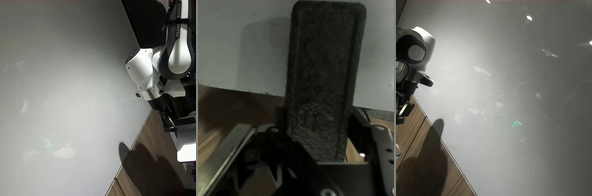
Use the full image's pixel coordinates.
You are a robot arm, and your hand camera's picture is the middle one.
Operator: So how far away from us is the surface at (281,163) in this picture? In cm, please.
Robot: The surface at (281,163) appears at a camera distance of 9.9 cm.
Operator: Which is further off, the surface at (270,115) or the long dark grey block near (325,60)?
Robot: Of the pair the surface at (270,115) and the long dark grey block near (325,60), the one farther out is the surface at (270,115).
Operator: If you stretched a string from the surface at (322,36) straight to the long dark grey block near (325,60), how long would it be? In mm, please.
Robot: Straight-line distance, the surface at (322,36) to the long dark grey block near (325,60): 17 mm.
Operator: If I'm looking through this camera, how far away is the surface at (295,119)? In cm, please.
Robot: The z-distance from the camera to the surface at (295,119) is 15.5 cm.
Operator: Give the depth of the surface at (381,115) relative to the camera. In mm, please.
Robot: In camera coordinates, the surface at (381,115) has a depth of 1097 mm.
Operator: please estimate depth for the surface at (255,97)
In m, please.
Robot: The camera sees the surface at (255,97) at a depth of 1.063 m.
